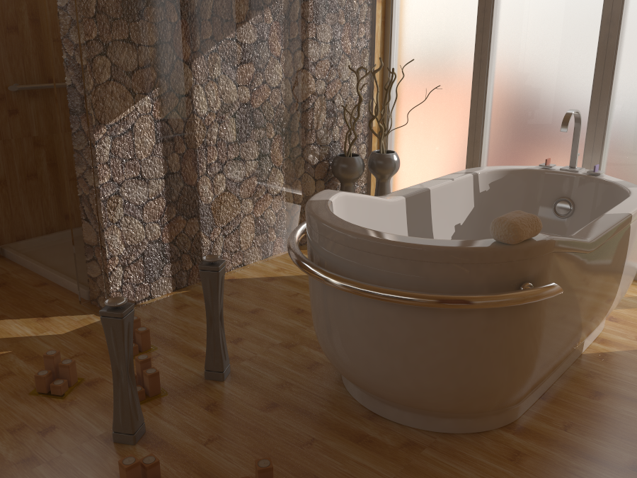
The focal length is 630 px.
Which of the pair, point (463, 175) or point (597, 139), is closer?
point (463, 175)

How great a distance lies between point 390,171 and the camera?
12.5 ft

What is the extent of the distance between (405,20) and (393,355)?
268 cm

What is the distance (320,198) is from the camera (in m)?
2.21

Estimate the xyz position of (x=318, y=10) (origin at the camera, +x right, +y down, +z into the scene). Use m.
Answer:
(0.00, -1.27, 3.48)

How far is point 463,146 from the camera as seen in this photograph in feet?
12.7

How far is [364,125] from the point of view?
159 inches

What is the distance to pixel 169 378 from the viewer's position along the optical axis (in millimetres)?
2380

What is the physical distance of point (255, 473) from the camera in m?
1.88

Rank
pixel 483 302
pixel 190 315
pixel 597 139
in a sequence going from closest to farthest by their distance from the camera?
pixel 483 302 < pixel 190 315 < pixel 597 139

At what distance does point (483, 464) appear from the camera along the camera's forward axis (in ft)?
6.30

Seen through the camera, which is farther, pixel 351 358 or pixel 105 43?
pixel 105 43

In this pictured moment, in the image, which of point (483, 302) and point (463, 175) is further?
point (463, 175)

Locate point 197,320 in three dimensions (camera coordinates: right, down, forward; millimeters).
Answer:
(-548, 369, 2855)

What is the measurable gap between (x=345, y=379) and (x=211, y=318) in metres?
0.54

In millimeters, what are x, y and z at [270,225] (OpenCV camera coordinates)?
(-271, -77, 3557)

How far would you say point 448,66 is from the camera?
3.80 meters

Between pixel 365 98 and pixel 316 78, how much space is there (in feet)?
1.65

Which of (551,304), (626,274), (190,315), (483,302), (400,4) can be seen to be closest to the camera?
(483,302)

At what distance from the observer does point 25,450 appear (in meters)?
1.97

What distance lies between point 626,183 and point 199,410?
212 cm

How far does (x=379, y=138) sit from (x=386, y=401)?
2.11 metres

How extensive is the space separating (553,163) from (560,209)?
508mm
